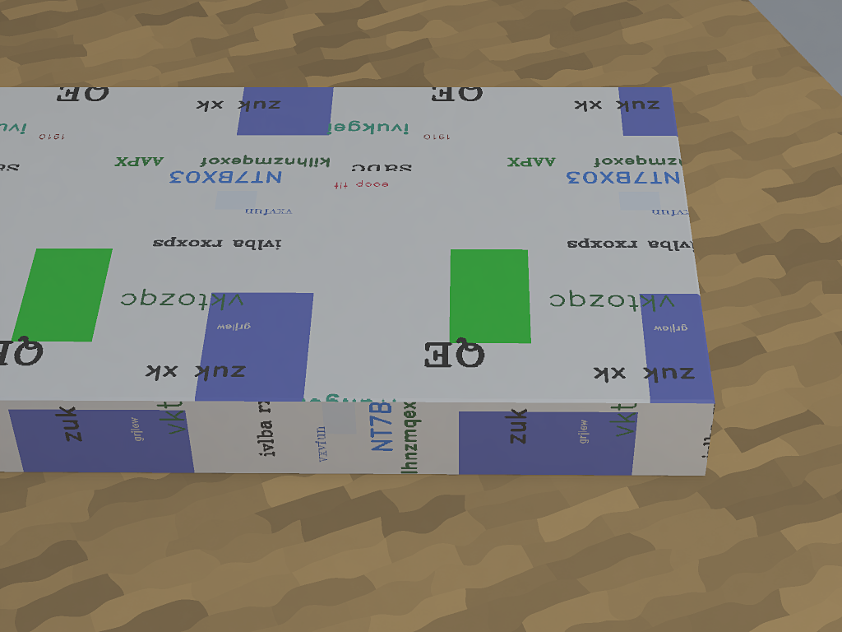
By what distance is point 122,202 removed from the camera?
589mm

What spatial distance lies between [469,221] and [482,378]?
0.07 meters

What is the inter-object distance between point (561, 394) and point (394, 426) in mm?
51

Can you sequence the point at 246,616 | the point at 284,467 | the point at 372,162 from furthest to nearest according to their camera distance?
the point at 372,162 → the point at 284,467 → the point at 246,616

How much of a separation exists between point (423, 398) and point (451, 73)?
21.3 centimetres

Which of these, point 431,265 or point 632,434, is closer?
point 632,434

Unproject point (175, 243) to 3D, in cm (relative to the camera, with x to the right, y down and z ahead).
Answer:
(-7.9, -2.3, 57.3)

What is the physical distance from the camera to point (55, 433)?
53.3cm

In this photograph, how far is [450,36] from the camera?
71.5cm

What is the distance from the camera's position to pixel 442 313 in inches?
21.53

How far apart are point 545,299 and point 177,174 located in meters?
0.14

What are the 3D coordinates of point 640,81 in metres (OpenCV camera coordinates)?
(0.085, -0.091, 0.690)

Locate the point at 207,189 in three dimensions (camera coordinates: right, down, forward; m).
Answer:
(-0.071, -0.042, 0.593)

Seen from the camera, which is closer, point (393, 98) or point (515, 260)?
point (515, 260)

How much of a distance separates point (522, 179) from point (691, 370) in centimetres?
10.2

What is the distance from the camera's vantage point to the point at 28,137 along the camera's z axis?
0.62 m

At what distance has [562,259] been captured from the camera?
56.4 centimetres

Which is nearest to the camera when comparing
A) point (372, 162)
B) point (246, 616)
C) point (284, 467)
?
point (246, 616)

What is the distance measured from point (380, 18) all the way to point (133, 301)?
0.723ft

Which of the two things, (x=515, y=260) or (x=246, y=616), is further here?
(x=515, y=260)

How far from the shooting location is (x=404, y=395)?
52.1 cm

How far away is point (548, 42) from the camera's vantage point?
2.332 ft

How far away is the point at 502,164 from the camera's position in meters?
0.60
